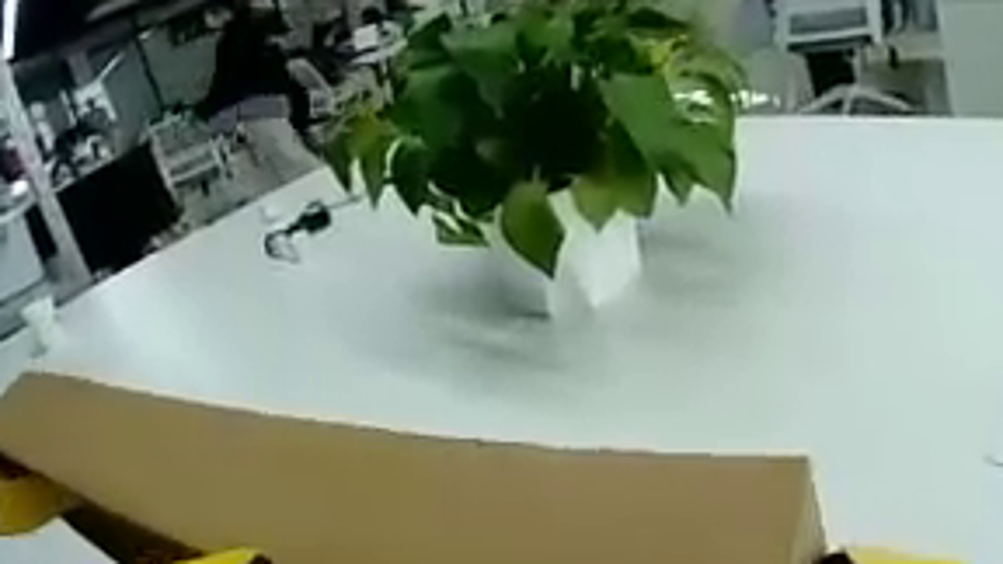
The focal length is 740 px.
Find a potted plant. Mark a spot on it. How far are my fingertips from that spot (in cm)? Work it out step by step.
Where the fingertips would meet: pixel (608, 545), depth: about 12.8 cm
Potted plant: pixel (538, 123), depth: about 56.7 cm
Ahead = object depth - fingertip depth = 56.7 - 12.8 = 43.9 cm
Right of the fingertips: about -1.8 cm
Down from the fingertips: about -15.0 cm
Total distance = sqrt(ahead^2 + right^2 + down^2) = sqrt(43.9^2 + (-1.8)^2 + (-15.0)^2) = 46.4 cm
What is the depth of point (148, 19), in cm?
521.9
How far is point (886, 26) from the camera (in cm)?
300.9
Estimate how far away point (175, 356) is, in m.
0.89
